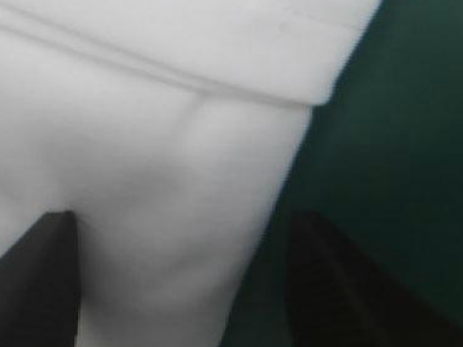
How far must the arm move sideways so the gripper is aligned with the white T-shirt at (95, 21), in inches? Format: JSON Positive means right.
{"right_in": -0.6}

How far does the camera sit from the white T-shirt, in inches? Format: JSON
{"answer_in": 4.3}

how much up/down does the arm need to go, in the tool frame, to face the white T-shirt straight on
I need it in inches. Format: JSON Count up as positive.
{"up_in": 1.8}

